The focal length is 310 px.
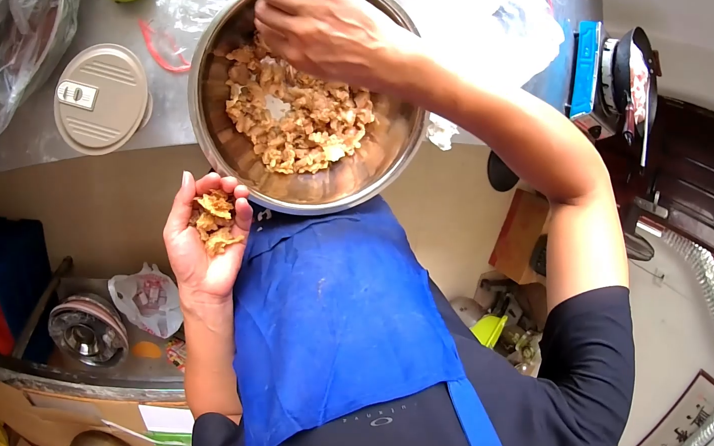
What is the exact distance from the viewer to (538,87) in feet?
2.28

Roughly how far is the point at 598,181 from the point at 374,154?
375 mm

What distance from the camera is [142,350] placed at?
3.510 ft

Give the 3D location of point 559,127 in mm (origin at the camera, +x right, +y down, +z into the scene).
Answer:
(199, -91, 247)

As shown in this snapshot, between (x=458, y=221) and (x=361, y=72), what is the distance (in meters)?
1.79

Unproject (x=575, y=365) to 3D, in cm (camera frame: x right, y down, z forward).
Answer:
(19.1, 12.5, 20.1)

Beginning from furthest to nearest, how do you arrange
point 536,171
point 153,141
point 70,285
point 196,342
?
point 70,285 → point 153,141 → point 196,342 → point 536,171

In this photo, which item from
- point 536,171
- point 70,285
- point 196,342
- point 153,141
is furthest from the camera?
point 70,285

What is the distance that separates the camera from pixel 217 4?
0.32 m

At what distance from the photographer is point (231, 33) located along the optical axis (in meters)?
0.36

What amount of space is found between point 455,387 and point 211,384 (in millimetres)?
304

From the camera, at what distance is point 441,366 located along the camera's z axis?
0.775ft

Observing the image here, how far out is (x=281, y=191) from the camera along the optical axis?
0.49 metres

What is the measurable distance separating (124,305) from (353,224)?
0.96 metres

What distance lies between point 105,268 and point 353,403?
4.374 feet

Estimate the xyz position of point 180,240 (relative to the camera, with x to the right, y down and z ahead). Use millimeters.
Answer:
(-178, 19, 278)

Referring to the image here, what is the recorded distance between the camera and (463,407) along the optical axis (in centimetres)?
20.2

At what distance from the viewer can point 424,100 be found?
10.06 inches

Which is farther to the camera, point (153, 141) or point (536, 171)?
point (153, 141)

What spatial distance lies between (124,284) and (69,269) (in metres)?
0.45

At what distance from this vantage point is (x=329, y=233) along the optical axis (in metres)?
0.40

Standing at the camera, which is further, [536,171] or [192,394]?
[192,394]

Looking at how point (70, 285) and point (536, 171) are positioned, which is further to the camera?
point (70, 285)
